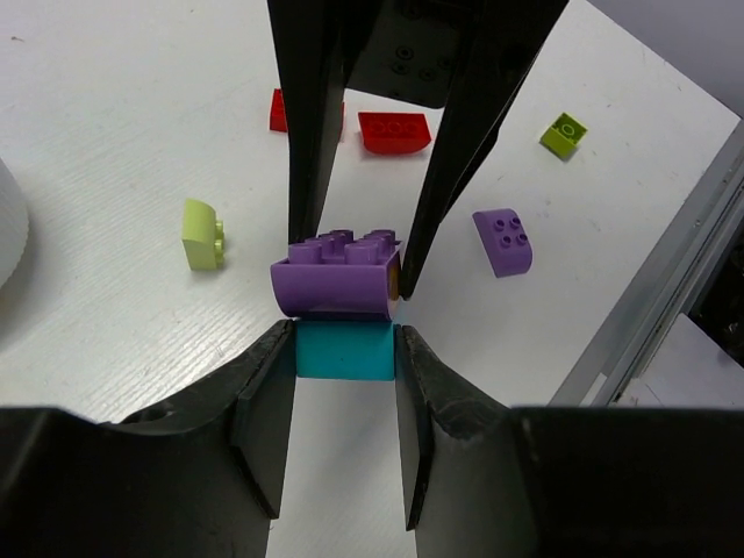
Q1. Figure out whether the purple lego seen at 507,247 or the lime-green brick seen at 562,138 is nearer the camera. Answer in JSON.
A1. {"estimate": "purple lego"}

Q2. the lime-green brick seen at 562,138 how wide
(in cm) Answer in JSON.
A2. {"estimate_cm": 3}

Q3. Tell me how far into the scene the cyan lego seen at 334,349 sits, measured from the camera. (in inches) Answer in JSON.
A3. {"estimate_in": 5}

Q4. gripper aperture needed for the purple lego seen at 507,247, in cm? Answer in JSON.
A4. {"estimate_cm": 3}

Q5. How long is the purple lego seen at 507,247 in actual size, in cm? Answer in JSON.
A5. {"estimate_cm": 6}

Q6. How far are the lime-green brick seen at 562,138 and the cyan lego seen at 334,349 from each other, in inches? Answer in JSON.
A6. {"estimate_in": 16}

